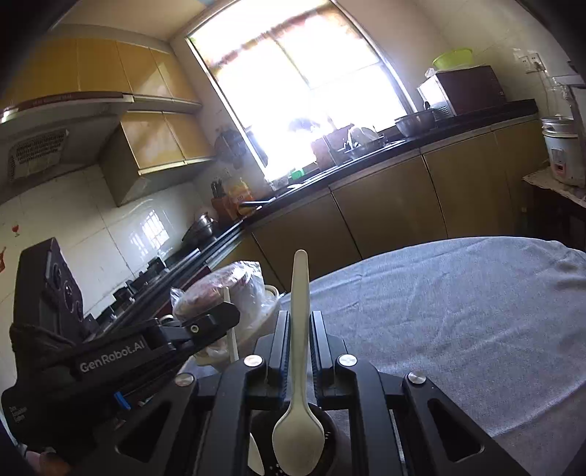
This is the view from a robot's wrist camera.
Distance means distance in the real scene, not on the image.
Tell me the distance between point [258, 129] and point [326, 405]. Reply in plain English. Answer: The Euclidean distance from point [258, 129] to point [326, 405] measures 169.1 cm.
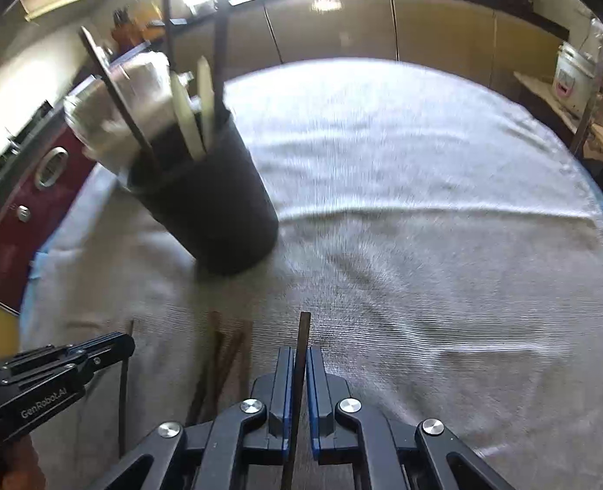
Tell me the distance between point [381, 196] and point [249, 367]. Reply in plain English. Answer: The Euclidean distance from point [381, 196] to point [249, 367] measures 16.5 cm.
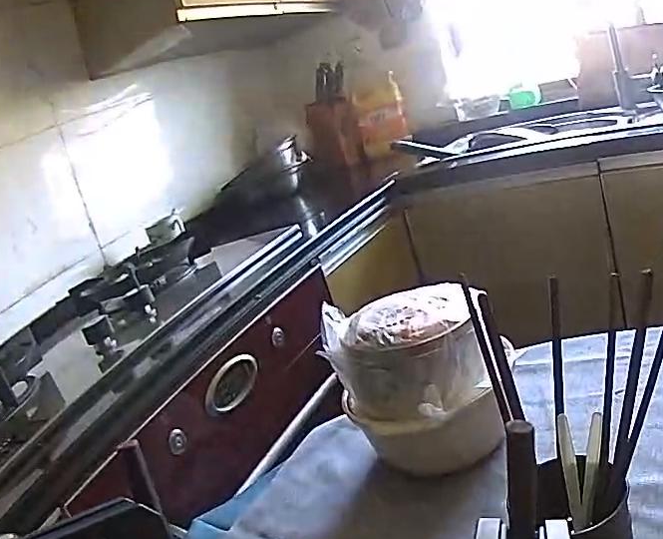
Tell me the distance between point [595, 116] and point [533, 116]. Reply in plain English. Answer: The Euclidean distance from point [595, 116] to point [533, 116] measures 23.7 cm.
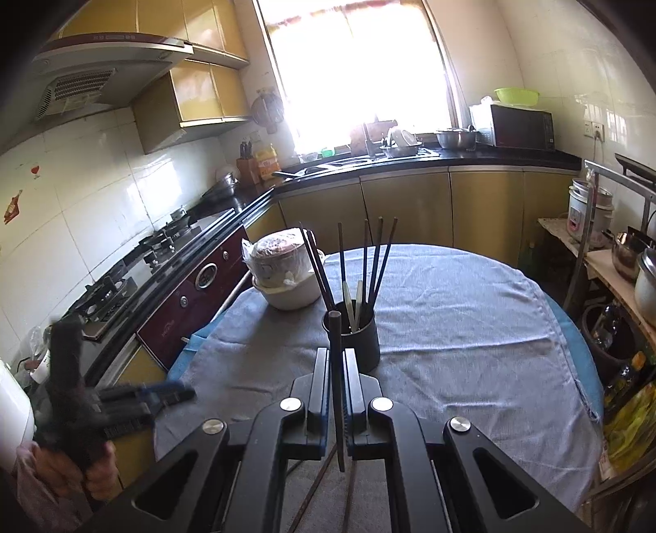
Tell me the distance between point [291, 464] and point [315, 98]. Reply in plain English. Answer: The Euclidean distance from point [291, 464] to point [315, 98] measures 189.3 cm.
